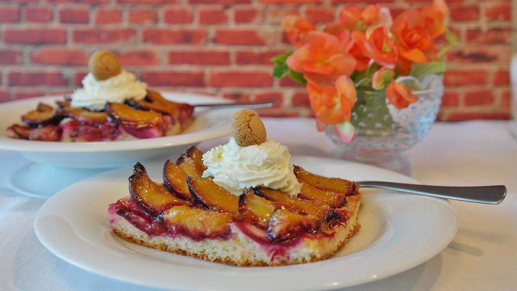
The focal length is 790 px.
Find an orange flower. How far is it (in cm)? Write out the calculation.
Position in the image: (322, 57)
Edge pixels: (289, 56), (356, 61)
Span in pixels = √((356 - 289)² + (61 - 56)²) = 67 px
Actual span ≈ 5.4 cm
Depth = focal length × actual span / span in pixels = 790 × 5.4 / 67 = 63.7 cm
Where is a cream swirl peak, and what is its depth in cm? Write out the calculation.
Position in the image: (251, 167)
Edge pixels: (202, 161), (292, 171)
Span in pixels = √((292 - 202)² + (171 - 161)²) = 91 px
Actual span ≈ 6.2 cm
Depth = focal length × actual span / span in pixels = 790 × 6.2 / 91 = 53.8 cm
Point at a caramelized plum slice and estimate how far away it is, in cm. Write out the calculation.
Position in the image: (295, 202)
Edge pixels: (255, 189), (328, 213)
Span in pixels = √((328 - 255)² + (213 - 189)²) = 77 px
Actual span ≈ 5.1 cm
Depth = focal length × actual span / span in pixels = 790 × 5.1 / 77 = 52.3 cm
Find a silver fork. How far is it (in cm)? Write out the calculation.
Position in the image: (445, 191)
Edge pixels: (355, 182), (505, 195)
Span in pixels = √((505 - 355)² + (195 - 182)²) = 151 px
Actual span ≈ 10.3 cm
Depth = focal length × actual span / span in pixels = 790 × 10.3 / 151 = 53.9 cm
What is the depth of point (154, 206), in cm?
52.9
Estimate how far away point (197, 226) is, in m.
0.506
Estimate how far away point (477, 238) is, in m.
0.543
